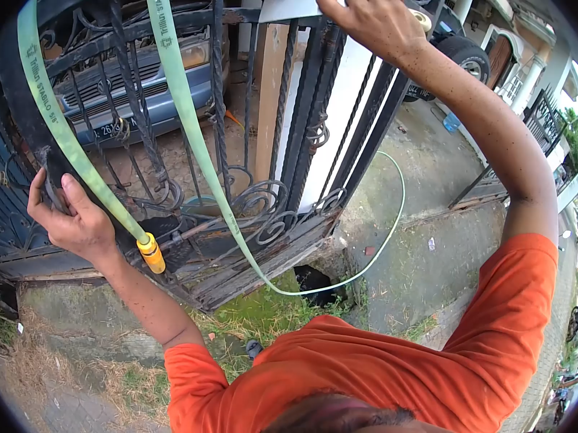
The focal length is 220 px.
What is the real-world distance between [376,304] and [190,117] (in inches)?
66.37

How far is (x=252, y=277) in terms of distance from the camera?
102.7 cm

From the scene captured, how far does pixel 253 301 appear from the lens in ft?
4.733

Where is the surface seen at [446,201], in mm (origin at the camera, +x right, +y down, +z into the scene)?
(1759, -164, 2018)

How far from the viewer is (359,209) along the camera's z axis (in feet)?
5.583

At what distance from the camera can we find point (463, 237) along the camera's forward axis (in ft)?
6.241

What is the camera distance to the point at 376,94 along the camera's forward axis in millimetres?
573

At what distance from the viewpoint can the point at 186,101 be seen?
0.191m

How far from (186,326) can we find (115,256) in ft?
0.665

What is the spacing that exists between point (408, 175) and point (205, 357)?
223.7 centimetres

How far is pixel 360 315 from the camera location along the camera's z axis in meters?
1.441

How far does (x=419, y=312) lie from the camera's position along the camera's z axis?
4.979ft

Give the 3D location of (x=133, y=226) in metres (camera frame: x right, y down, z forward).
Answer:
(-0.212, 0.014, 0.248)

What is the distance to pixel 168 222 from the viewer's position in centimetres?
38.3

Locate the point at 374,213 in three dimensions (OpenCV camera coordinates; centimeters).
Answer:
(69.8, -2.5, 172.8)
